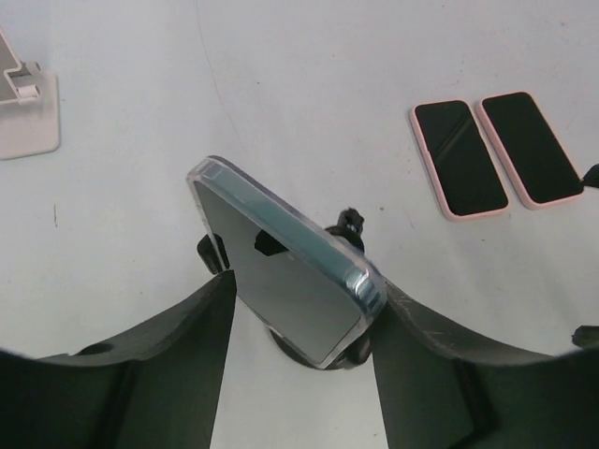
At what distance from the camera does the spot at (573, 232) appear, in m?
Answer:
Maybe 0.396 metres.
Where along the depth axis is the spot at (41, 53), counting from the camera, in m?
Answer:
Maybe 0.437 metres.
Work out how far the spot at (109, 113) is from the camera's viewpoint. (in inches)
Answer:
Somewhere near 16.3 inches.
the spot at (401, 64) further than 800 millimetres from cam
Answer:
No.
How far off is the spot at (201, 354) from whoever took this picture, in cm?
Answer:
The depth is 10.1 centimetres.
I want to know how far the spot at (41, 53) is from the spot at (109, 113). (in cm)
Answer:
Somewhere around 12.6 centimetres.
